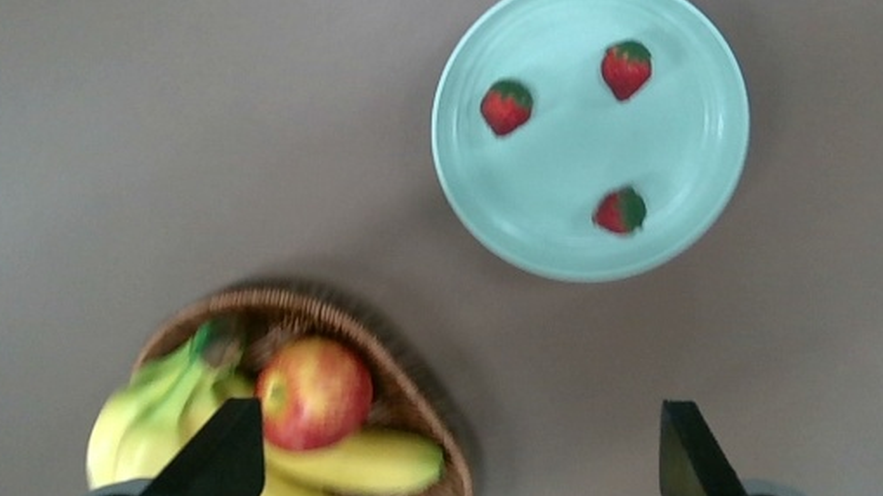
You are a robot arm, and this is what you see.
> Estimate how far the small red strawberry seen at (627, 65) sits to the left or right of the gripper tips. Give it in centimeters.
right: 8.2
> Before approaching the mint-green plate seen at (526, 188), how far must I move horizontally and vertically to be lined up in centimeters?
right: 2.3 and up: 1.8
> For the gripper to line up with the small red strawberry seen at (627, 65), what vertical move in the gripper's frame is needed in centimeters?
up: 9.8
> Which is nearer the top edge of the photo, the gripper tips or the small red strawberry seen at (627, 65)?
the small red strawberry seen at (627, 65)
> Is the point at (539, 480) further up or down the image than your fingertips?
down
